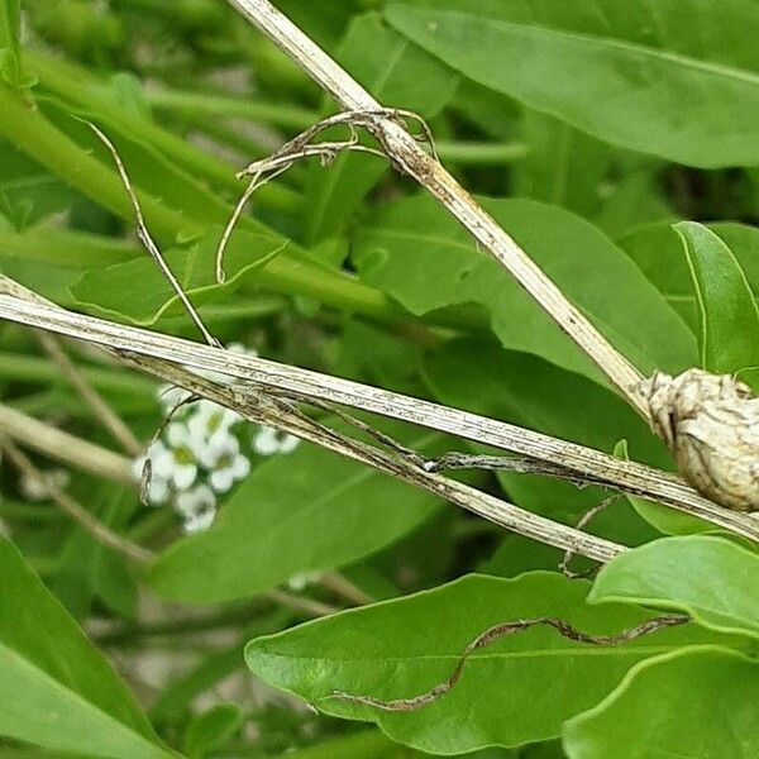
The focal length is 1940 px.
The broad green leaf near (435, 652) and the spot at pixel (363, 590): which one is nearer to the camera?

The broad green leaf near (435, 652).

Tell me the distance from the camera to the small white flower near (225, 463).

0.188 metres.

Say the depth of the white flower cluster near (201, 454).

0.183 metres.

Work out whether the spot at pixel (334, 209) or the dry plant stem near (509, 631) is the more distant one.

The spot at pixel (334, 209).

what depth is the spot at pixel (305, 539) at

0.184 metres.

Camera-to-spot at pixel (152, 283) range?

0.153 metres.

